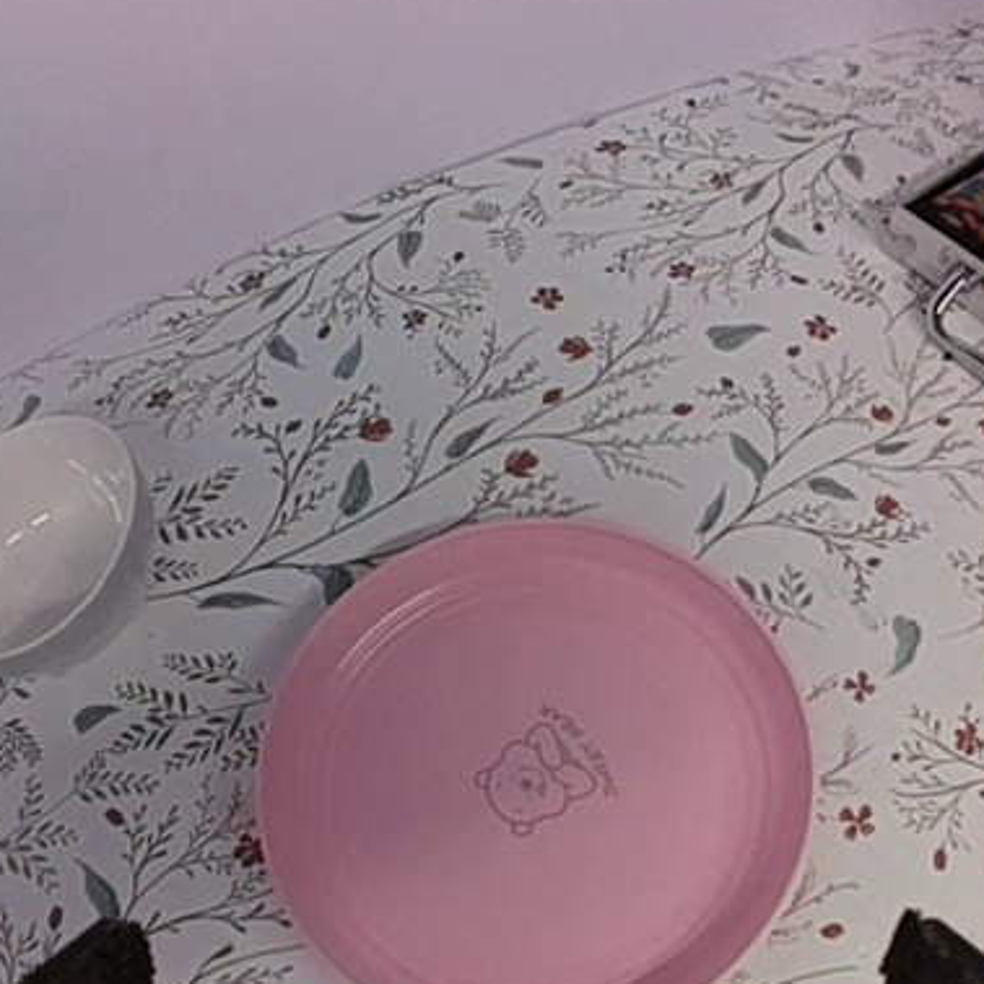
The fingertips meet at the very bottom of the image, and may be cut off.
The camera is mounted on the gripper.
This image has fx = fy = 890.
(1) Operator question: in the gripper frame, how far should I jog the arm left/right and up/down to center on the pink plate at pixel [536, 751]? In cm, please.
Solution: Move 0.7cm right and 12.4cm down.
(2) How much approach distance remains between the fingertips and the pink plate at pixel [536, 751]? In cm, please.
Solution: Roughly 19.2cm ahead of the tips.
